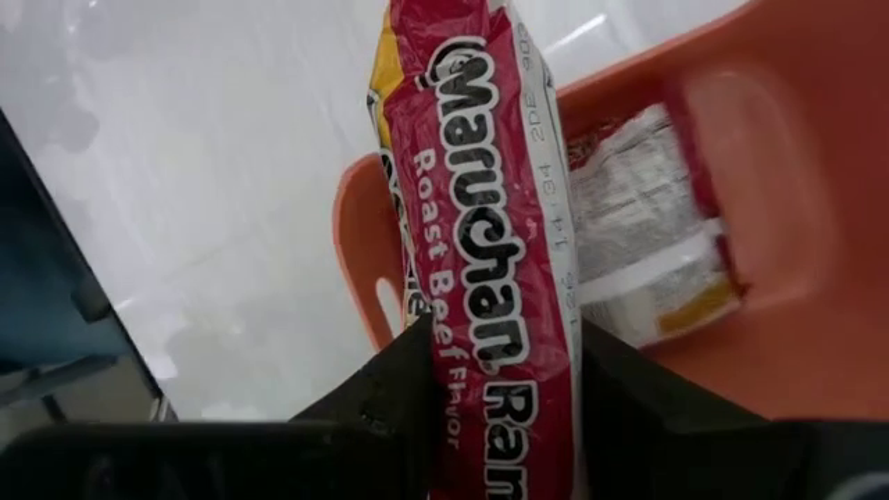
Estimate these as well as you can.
The end effector reaches the red Roast Beef packet near (479, 278) with its fingertips after moving 0.5 centimeters left, 2.6 centimeters up and 2.8 centimeters back.
